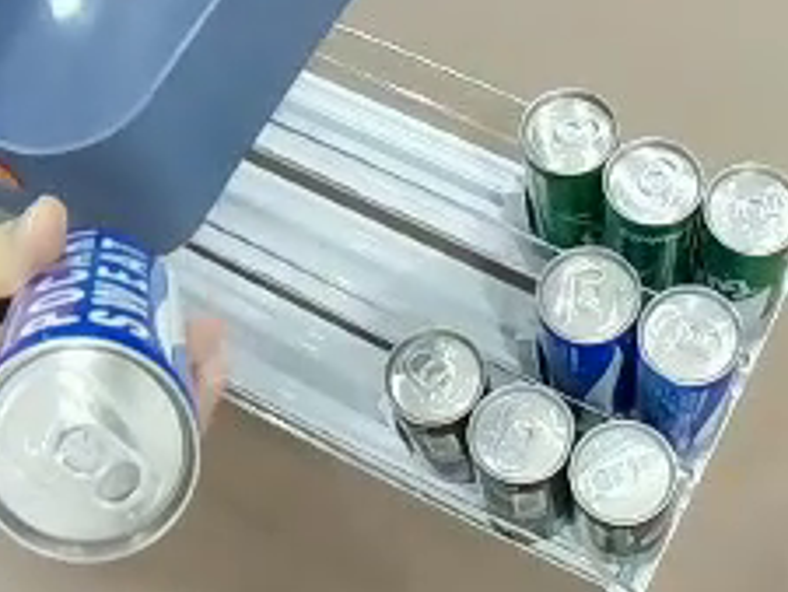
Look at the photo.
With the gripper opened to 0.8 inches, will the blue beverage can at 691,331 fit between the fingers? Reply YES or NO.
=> NO.
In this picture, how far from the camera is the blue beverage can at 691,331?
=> About 23.8 inches.
